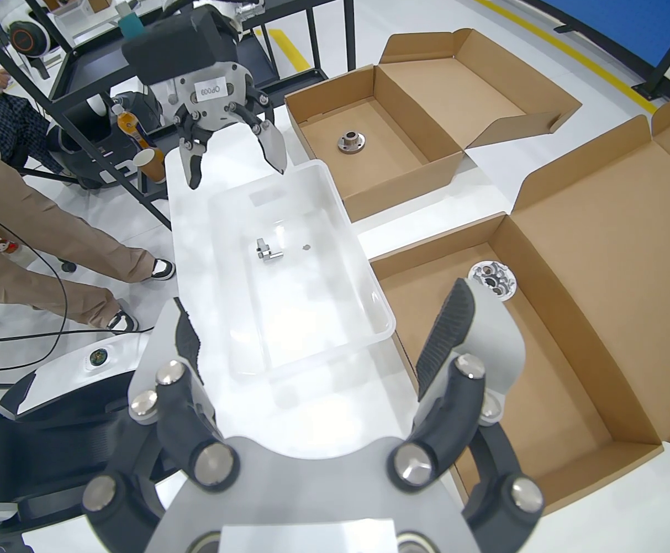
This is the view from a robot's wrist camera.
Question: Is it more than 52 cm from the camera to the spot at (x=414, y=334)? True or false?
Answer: false

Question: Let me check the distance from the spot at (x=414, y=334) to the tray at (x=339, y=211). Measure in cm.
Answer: It's about 20.3 cm.

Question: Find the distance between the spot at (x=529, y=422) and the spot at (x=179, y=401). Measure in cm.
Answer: Roughly 40.6 cm.

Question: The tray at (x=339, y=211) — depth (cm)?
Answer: Roughly 38.5 cm.

